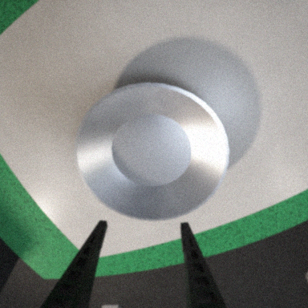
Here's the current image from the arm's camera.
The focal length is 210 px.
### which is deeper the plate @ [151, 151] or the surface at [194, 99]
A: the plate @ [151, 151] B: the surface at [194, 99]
A

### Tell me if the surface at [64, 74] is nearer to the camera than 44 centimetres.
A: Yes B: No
A

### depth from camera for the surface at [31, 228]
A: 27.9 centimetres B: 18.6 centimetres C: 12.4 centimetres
A

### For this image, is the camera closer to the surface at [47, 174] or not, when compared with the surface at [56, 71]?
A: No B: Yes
A

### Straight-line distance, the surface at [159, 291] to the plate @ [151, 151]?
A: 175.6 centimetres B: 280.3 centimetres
A

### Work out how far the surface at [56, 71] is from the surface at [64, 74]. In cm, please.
0.9 centimetres

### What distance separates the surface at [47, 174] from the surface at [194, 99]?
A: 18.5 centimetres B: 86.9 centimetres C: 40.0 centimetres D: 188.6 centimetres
A

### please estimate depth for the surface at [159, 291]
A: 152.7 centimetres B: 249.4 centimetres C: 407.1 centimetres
A

